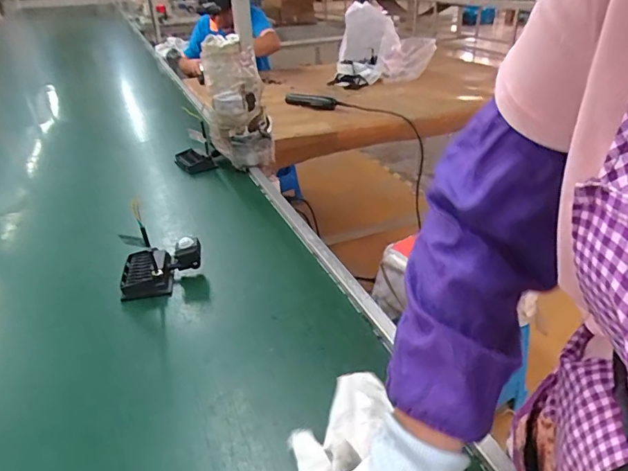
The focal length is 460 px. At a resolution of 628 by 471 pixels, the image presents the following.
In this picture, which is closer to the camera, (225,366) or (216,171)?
(225,366)

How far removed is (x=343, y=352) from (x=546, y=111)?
1.350ft

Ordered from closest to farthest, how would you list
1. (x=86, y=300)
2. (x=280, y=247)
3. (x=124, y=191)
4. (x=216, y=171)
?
(x=86, y=300), (x=280, y=247), (x=216, y=171), (x=124, y=191)

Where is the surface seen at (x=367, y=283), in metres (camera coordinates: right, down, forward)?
(0.235, 0.212, 2.047)

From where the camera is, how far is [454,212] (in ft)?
1.125

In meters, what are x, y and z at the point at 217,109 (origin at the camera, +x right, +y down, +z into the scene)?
(-0.222, -0.290, 1.067)

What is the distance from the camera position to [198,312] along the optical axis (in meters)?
0.687

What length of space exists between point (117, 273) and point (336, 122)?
87.9 cm

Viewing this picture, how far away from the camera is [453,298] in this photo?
1.129ft

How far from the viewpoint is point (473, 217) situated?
1.097 ft

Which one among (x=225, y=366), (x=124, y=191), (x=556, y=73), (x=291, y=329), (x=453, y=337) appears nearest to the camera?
(x=556, y=73)

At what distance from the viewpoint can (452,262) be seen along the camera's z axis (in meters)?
0.347

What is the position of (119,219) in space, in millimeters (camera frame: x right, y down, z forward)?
(-595, -50, 1421)

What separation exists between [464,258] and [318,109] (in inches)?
48.96

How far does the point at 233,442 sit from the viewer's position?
0.491 meters

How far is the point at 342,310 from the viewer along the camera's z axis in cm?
67.2

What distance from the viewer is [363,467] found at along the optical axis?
355 mm

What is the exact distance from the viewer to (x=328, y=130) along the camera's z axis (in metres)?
1.419

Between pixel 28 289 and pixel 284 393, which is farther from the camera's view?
pixel 28 289

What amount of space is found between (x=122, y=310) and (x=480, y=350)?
22.08 inches

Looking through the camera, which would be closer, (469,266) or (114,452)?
(469,266)

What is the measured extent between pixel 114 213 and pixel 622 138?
1.418 m

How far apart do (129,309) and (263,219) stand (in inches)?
12.15
